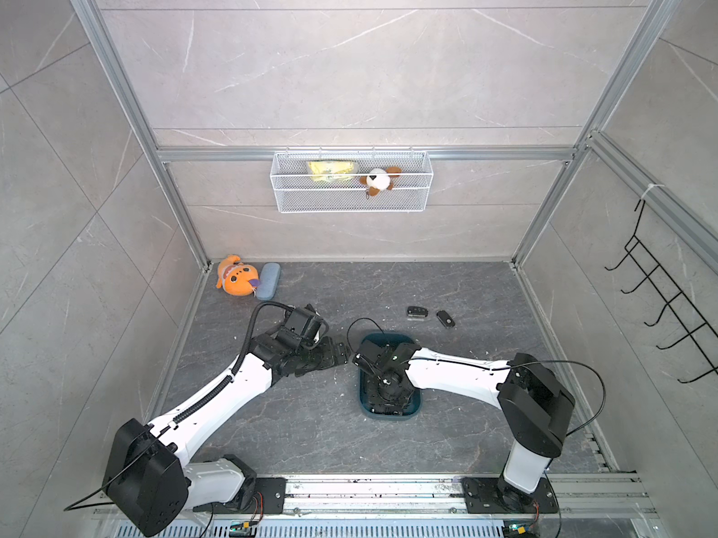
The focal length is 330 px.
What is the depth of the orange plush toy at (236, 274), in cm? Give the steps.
True span ~ 12.7 cm
Edge pixels: (218, 271), (254, 278)
Span in the image = sqrt((254 - 218)**2 + (278 - 271)**2) = 37 px
Distance = focal length * true span / span in the image = 330 * 12.7 / 37 = 113.3 cm
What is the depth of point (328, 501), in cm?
74.9
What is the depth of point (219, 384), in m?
0.49
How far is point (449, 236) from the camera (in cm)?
118.9
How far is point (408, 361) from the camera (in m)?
0.62
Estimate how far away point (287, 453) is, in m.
0.81
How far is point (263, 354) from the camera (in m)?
0.56
